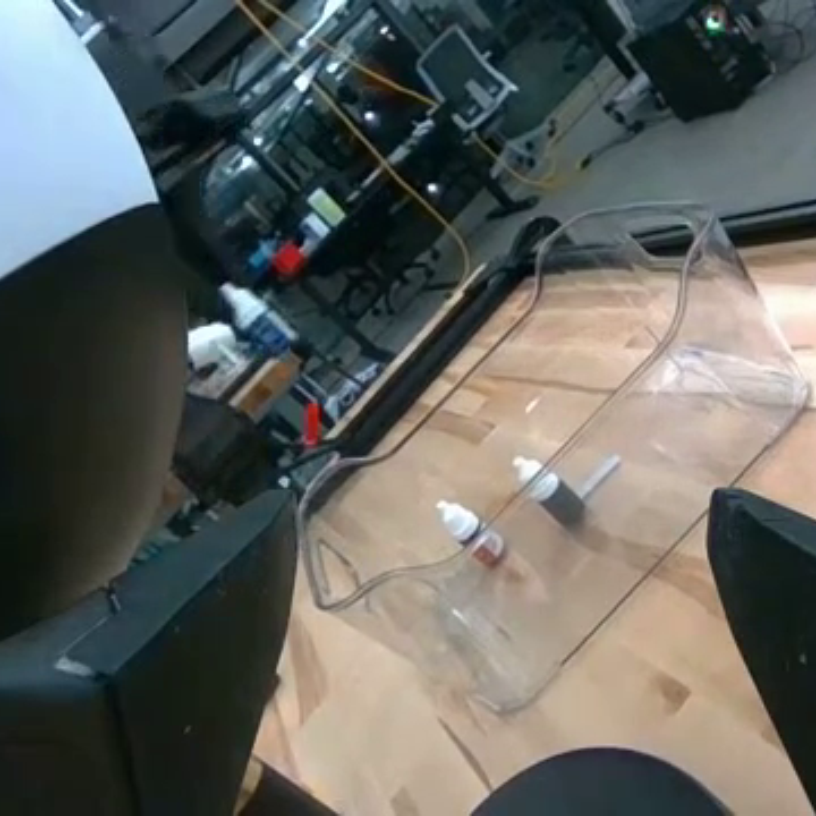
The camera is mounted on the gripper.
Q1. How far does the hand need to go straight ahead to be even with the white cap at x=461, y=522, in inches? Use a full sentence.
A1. Measured along the approach axis, the fingertips are short of the white cap at x=461, y=522 by 11.7 inches.

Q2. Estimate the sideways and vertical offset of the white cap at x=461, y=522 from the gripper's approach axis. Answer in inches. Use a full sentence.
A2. Aligning the claw with the white cap at x=461, y=522 in the gripper's own frame takes 0.2 inches left and 6.6 inches down.

